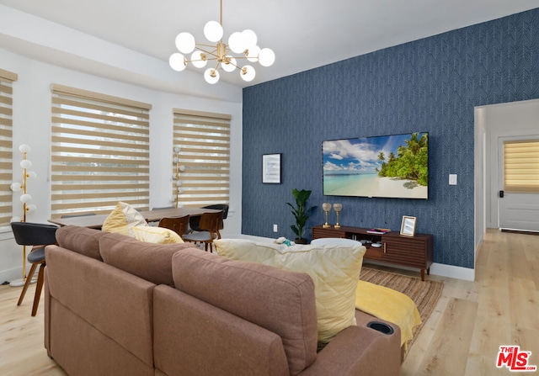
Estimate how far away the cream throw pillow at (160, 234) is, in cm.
176.3
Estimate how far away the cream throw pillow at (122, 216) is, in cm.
214.5
